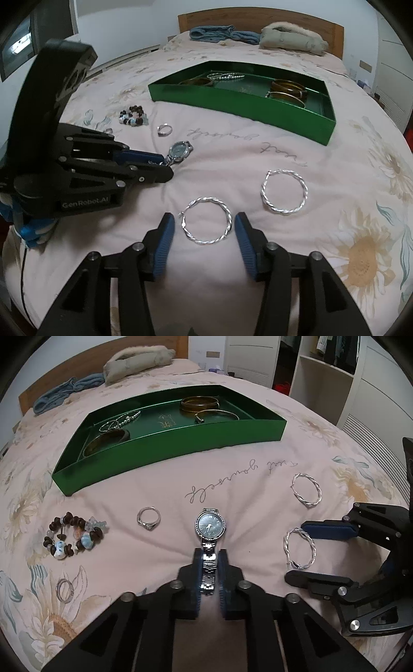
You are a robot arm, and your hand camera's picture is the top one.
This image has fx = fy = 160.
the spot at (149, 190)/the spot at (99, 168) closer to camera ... The spot at (99, 168).
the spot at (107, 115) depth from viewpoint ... 24.9 cm.
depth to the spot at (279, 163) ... 13.2 cm.
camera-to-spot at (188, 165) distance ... 14.5 cm.
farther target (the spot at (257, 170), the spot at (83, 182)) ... The spot at (257, 170).
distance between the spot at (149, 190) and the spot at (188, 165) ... 4.2 cm.
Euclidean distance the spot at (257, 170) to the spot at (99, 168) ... 12.6 cm.
